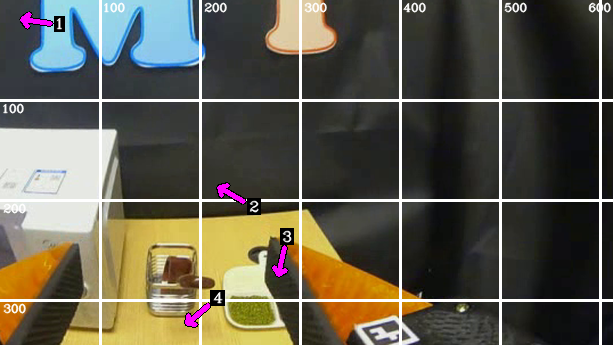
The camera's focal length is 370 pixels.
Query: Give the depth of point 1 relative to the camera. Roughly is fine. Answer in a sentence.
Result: The distance from the camera to point 1 comes out to 441 mm.
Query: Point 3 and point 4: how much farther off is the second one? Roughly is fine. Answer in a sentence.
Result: Point 4 is more remote from the camera than point 3 by 337 mm.
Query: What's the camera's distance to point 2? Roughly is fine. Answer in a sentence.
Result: From the lens, point 2 is about 756 mm away.
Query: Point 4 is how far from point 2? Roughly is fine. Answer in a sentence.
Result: Point 2 and point 4 are 356 mm apart.
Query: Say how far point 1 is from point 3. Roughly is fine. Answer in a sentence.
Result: distance from point 1 to point 3 is roughly 663 mm
